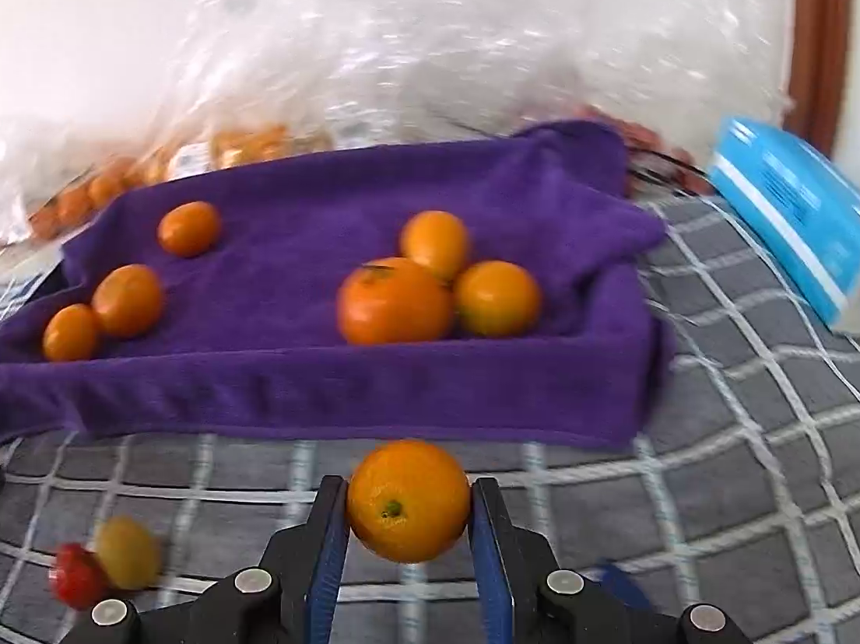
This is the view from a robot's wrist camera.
- the orange at x=410, y=491 - width (centimeters): 2.8
- the patterned cloth at x=791, y=463 vs the orange at x=410, y=491 farther: patterned cloth
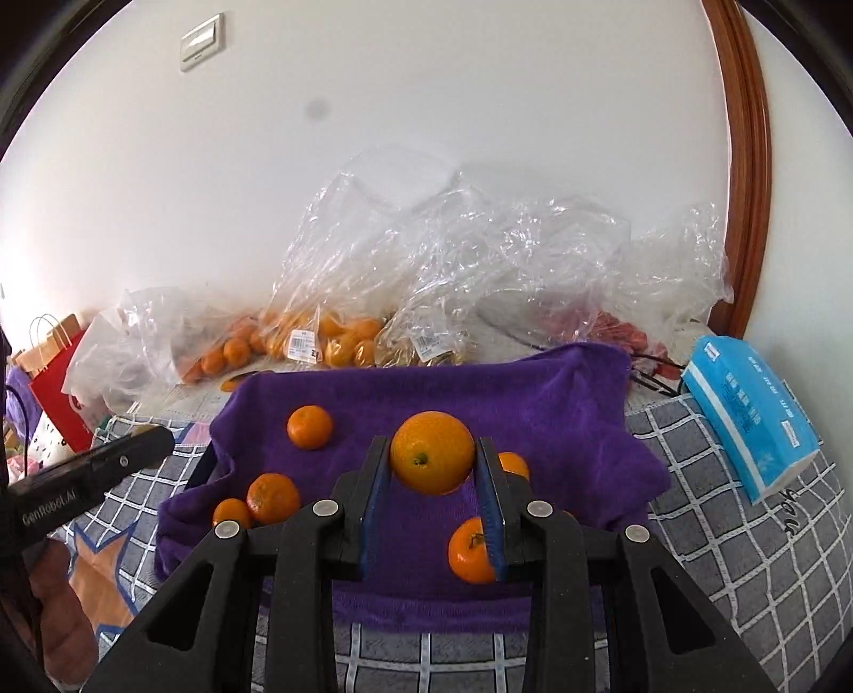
- the orange at x=433, y=446 vs the purple towel at x=552, y=408 farther: purple towel
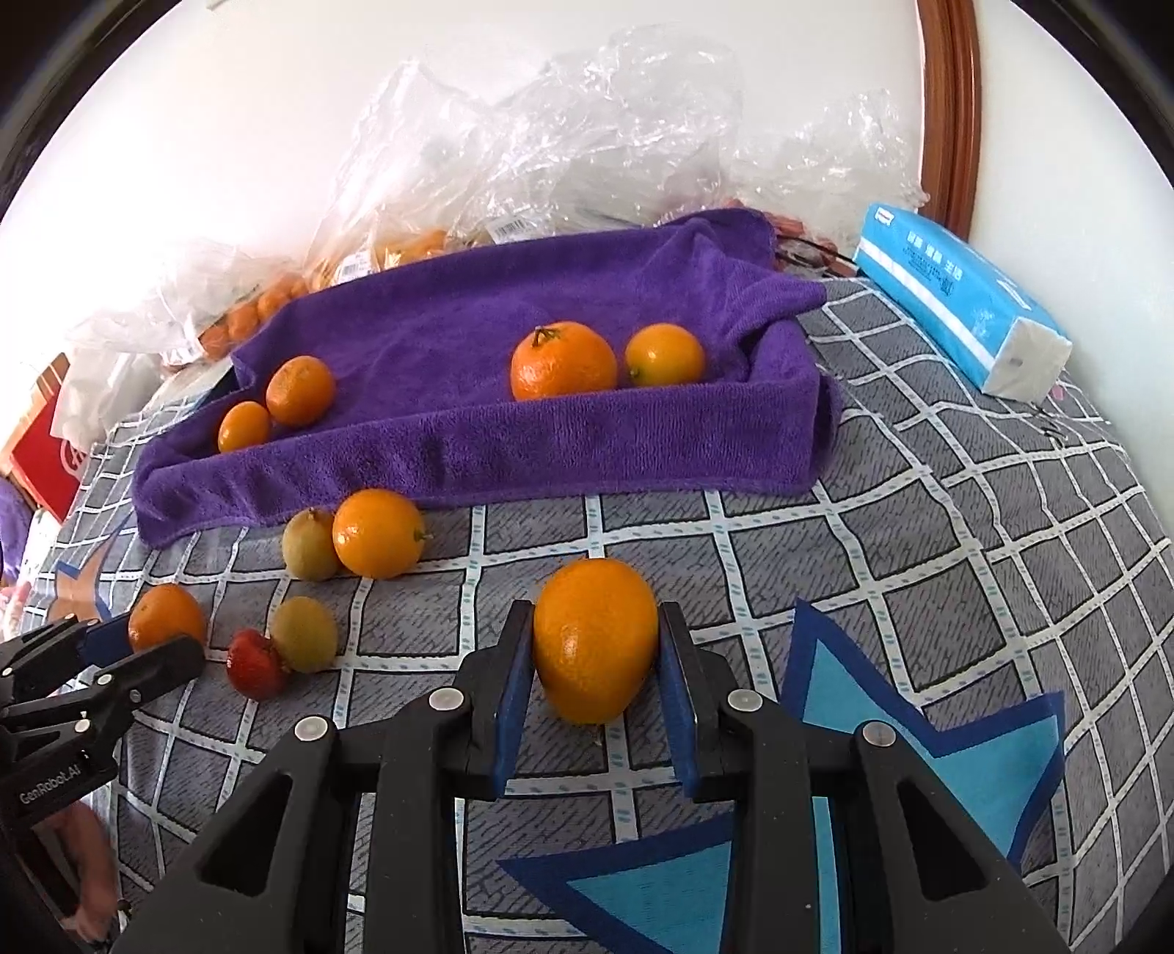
- the big orange at x=596, y=627 vs the purple towel at x=425, y=419 farther: purple towel
